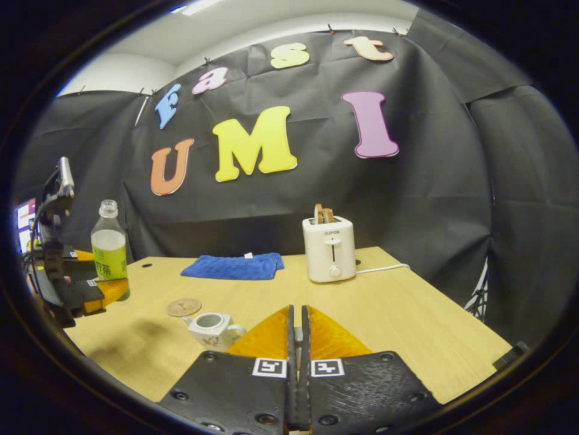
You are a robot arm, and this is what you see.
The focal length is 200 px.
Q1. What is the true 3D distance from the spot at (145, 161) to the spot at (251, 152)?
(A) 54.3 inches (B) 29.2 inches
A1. B

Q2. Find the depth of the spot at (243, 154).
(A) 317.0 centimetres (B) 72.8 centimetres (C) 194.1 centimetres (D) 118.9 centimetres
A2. B

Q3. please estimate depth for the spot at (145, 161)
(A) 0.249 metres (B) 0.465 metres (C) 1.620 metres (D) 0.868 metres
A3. D

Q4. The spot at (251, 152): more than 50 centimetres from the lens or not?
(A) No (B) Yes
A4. B

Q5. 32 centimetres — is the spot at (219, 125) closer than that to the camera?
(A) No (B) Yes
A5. A

